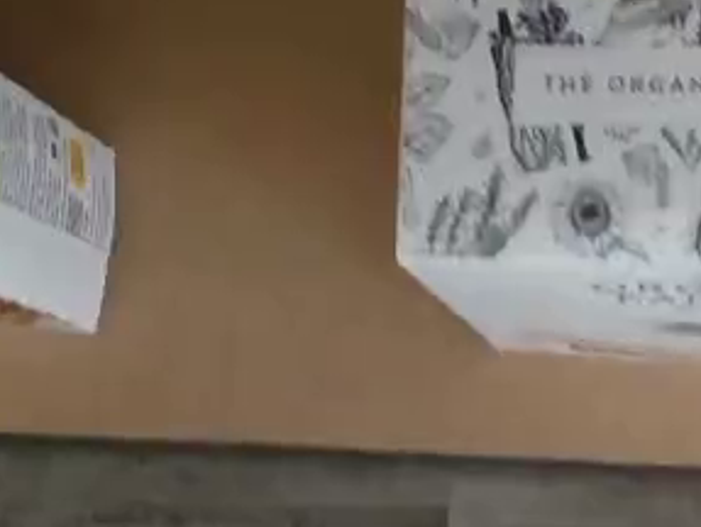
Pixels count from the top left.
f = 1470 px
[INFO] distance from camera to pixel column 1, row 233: 39.1 cm
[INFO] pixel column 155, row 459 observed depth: 53.3 cm
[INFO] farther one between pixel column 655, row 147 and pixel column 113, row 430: Pixel column 113, row 430
